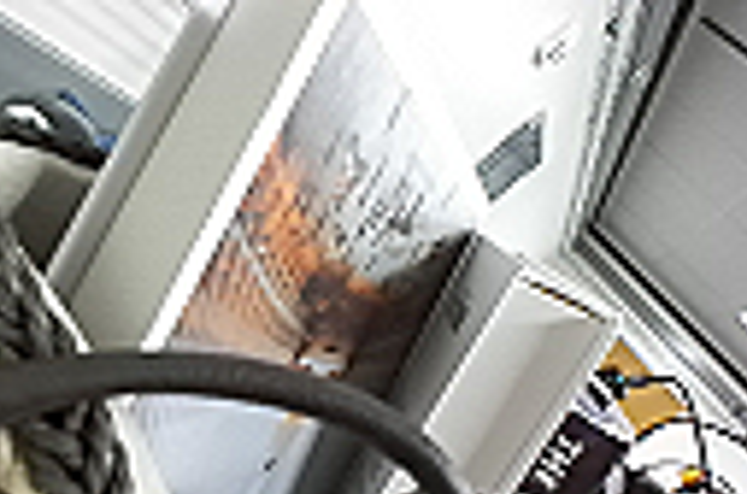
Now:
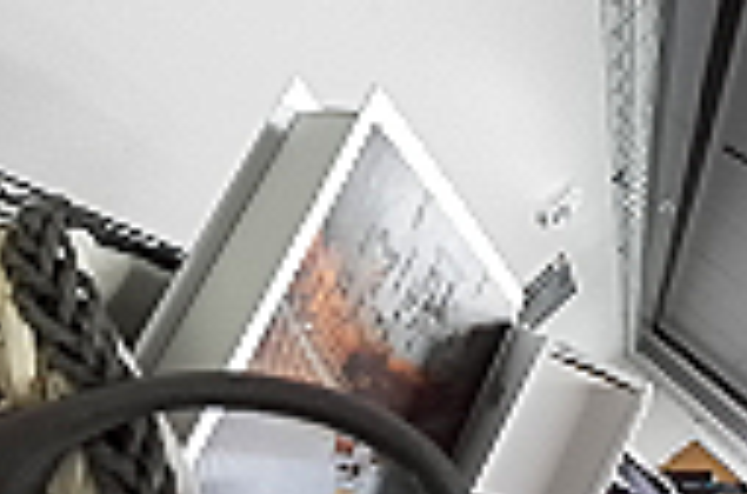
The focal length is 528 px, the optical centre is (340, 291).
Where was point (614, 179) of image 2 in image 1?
[607, 27]
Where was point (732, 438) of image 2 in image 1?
[643, 329]
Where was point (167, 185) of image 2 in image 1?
out of view
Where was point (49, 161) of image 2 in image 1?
out of view
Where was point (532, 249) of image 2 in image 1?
[520, 92]
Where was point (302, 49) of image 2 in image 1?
out of view
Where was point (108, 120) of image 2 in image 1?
out of view
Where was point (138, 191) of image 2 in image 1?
out of view
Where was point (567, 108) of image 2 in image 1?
out of view
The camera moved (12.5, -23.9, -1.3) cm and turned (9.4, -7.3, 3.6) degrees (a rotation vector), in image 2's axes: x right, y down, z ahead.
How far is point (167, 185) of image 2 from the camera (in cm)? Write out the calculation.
Match in image 1: out of view, so can't triangulate
Estimated depth ~ 67.5 cm
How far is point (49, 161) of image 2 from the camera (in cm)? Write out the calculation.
Match in image 1: out of view, so can't triangulate
Estimated depth ~ 57.2 cm
